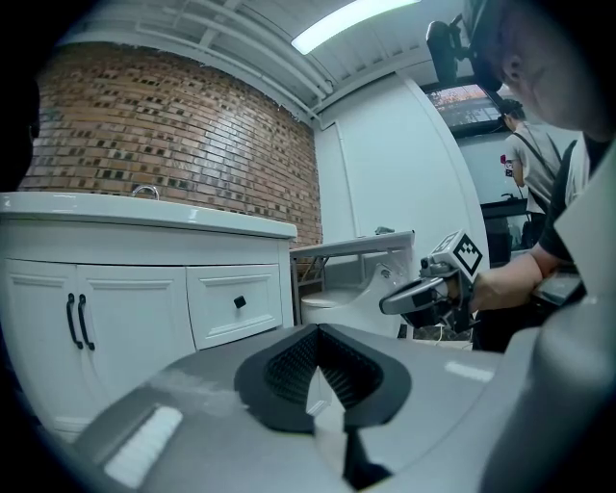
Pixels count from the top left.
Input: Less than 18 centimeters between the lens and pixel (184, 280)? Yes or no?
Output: No.
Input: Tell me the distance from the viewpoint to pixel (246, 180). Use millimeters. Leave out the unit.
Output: 929
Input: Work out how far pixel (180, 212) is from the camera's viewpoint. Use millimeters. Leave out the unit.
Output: 271
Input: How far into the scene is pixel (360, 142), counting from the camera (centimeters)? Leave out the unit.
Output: 123.4
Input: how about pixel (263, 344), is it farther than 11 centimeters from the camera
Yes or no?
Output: No.
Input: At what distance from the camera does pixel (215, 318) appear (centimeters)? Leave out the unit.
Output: 32.9
